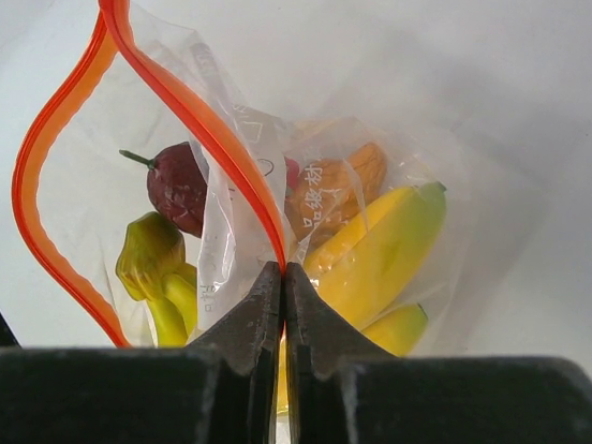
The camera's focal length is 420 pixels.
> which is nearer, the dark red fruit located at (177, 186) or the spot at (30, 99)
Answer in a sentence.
In the depth comparison of the dark red fruit located at (177, 186) and the spot at (30, 99), the closer one is the dark red fruit located at (177, 186).
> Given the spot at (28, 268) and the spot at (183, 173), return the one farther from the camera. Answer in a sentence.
From the camera's viewpoint, the farther of the spot at (28, 268) and the spot at (183, 173) is the spot at (28, 268).
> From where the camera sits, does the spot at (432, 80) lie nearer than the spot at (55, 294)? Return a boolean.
True
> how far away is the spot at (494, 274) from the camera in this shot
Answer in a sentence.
The spot at (494, 274) sits 27.4 centimetres from the camera.
